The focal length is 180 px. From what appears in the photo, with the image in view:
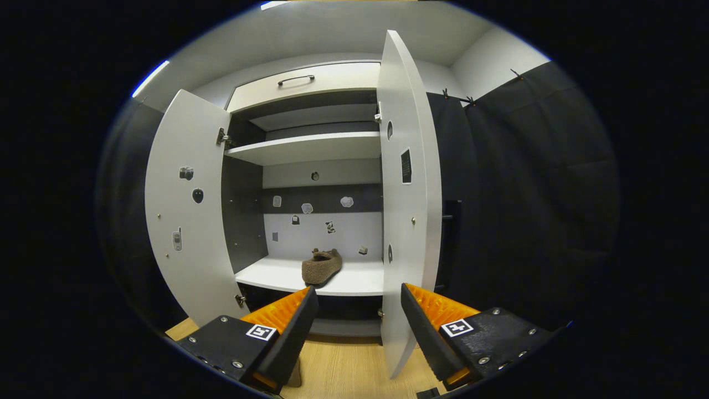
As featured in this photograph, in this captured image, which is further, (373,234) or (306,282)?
(373,234)

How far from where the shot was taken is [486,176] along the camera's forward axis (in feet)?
2.755

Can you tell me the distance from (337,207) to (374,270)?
31.5 cm

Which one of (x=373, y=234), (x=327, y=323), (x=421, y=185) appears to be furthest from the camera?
(x=373, y=234)

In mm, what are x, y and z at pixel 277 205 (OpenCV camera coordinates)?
(-341, 10, 729)

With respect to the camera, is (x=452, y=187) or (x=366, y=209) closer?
(x=366, y=209)

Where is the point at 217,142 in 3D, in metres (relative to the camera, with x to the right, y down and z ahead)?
(-0.422, -0.215, 0.390)

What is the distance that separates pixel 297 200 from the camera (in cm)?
72.6

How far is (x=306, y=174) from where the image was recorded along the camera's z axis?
72.2 centimetres

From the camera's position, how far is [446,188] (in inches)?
34.58

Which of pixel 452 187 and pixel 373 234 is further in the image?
pixel 452 187

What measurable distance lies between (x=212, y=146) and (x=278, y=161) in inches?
12.42

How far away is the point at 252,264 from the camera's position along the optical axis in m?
0.586

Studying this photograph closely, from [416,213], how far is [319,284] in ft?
1.408

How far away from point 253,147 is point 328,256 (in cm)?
46.1

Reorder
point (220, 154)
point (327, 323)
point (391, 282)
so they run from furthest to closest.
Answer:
point (327, 323)
point (220, 154)
point (391, 282)

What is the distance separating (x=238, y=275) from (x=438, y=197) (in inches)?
25.11

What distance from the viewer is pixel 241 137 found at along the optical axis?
515 millimetres

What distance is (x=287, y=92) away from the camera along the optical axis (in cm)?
41.5

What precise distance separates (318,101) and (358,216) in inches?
20.14

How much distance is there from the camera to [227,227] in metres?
0.469

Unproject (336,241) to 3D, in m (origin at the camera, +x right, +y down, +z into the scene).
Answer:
(-0.078, 0.179, 0.719)

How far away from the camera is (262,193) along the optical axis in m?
0.727
